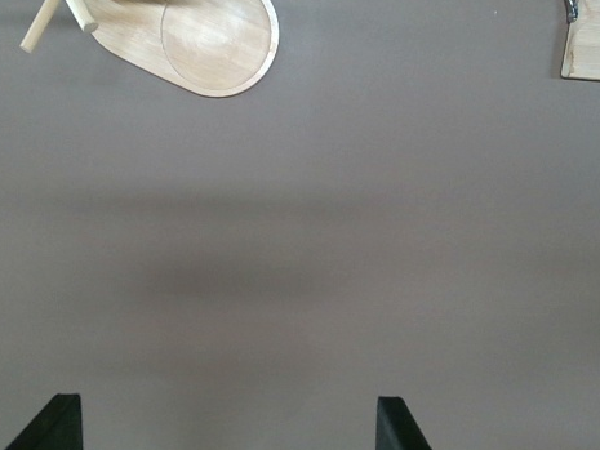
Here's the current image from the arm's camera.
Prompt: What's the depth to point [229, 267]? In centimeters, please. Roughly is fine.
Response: ~61 centimeters

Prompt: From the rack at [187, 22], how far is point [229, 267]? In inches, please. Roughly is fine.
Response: ~11 inches

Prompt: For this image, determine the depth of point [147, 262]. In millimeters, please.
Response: ~594 millimeters

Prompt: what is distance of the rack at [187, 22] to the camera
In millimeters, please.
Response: ~524 millimeters

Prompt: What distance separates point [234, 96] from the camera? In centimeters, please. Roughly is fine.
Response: ~56 centimeters

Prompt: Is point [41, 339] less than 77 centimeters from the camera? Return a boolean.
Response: true

